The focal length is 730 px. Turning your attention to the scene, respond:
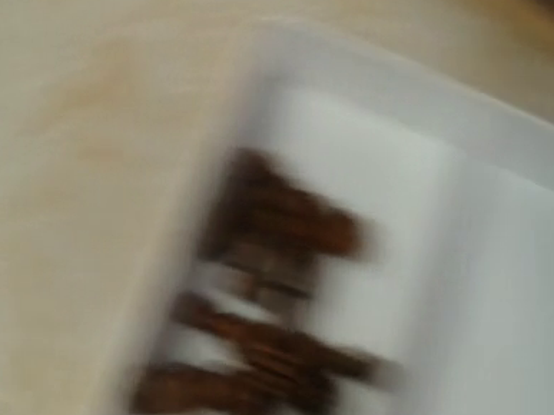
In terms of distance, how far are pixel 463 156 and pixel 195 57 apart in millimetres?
110

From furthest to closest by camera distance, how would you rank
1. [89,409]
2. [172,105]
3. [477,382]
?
[172,105] > [477,382] > [89,409]

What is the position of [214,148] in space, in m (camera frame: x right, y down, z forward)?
(-0.023, -0.021, 0.262)

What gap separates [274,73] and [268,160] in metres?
0.038

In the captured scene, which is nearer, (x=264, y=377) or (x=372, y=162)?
(x=264, y=377)

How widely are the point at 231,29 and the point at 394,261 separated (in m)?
0.112

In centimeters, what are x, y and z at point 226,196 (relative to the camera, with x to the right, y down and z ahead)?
(-1.7, -0.4, 25.3)

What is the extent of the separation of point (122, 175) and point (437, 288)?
12.0 cm

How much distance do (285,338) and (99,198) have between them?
0.269 ft

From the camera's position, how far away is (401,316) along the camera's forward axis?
0.831ft

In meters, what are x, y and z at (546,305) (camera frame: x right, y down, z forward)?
(0.100, 0.036, 0.263)

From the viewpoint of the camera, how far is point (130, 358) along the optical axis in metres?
0.234

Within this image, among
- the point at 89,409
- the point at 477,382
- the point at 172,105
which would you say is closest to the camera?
the point at 89,409

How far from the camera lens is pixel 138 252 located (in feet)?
0.817

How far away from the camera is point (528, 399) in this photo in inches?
9.83

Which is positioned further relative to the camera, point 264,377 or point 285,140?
point 285,140

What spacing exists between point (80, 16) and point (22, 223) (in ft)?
0.292

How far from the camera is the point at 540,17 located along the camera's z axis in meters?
0.286

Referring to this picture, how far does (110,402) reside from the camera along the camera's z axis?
0.230 metres

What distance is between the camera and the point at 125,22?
0.923 feet

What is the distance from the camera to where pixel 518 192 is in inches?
10.86

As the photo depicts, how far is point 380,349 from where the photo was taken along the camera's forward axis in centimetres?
24.8

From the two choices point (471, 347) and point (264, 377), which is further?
point (471, 347)
